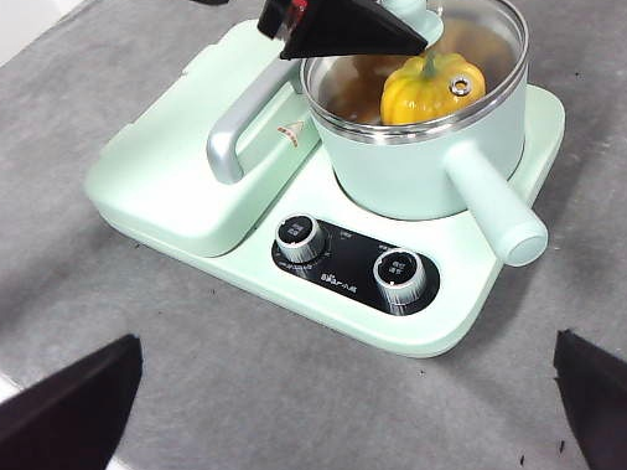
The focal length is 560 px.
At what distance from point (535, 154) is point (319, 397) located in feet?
0.791

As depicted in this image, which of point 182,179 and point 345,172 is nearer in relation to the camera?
point 345,172

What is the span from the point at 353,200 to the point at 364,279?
0.075 m

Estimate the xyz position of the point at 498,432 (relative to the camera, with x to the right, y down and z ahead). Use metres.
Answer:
(0.119, 0.126, 0.356)

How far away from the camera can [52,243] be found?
1.941 feet

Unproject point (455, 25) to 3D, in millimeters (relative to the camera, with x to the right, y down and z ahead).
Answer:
(103, -153, 398)

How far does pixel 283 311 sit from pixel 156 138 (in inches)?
7.44

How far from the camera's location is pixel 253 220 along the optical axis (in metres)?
0.443

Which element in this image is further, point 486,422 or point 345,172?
point 345,172

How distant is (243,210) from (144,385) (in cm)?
16.1

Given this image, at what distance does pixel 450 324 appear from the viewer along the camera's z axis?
35.0cm

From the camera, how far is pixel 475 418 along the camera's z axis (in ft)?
1.199

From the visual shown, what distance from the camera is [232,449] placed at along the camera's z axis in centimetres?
40.3

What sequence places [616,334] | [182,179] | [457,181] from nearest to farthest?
[457,181], [616,334], [182,179]

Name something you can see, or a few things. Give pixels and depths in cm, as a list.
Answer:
- steamer (425, 169): 36.0 cm
- lid (486, 29): 37.9 cm
- pumpkin (425, 89): 40.8 cm

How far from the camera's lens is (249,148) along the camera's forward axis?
0.434 meters

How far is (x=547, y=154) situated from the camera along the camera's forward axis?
0.410m

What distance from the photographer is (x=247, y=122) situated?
42.7 centimetres
